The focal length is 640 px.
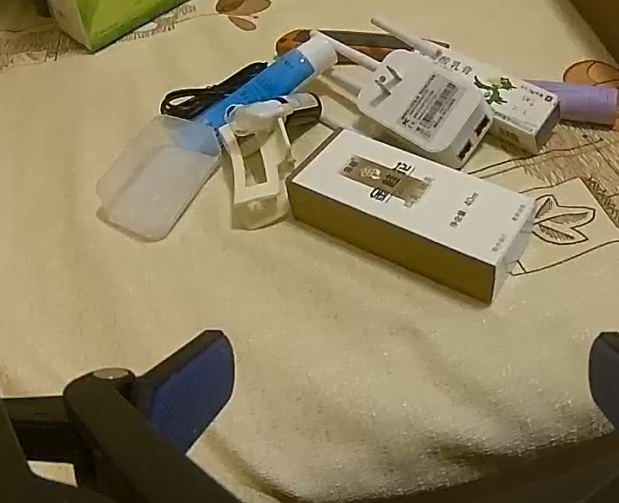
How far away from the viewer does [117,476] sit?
0.08m

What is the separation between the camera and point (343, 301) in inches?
14.79

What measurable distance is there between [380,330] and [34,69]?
0.46 meters

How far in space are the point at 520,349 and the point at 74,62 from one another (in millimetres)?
491

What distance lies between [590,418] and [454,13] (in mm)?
405

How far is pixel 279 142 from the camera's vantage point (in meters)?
0.43

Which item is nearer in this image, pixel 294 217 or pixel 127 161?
pixel 294 217

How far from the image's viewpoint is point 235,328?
37.3cm

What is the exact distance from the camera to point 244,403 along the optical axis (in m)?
0.34

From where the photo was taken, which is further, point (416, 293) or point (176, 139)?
point (176, 139)

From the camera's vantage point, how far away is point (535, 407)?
0.33 m

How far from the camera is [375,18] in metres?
0.57

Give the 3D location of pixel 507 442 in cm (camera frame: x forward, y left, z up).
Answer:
(32.6, -10.4, -10.5)

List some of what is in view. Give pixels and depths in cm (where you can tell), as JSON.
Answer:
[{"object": "small green-print carton", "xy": [516, 106], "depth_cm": 42.6}, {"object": "white-and-gold box", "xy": [409, 214], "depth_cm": 36.3}, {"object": "clear plastic case", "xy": [157, 178]}, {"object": "white clip", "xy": [258, 170], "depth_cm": 43.3}, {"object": "purple tube", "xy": [581, 102], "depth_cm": 44.0}, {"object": "blue tube", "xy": [265, 80], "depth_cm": 47.8}]

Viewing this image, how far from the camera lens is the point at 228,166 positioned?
1.526ft

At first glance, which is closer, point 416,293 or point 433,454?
point 433,454

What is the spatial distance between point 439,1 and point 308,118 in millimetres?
225

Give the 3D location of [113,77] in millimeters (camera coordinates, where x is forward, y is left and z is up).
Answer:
(563, 186, 156)
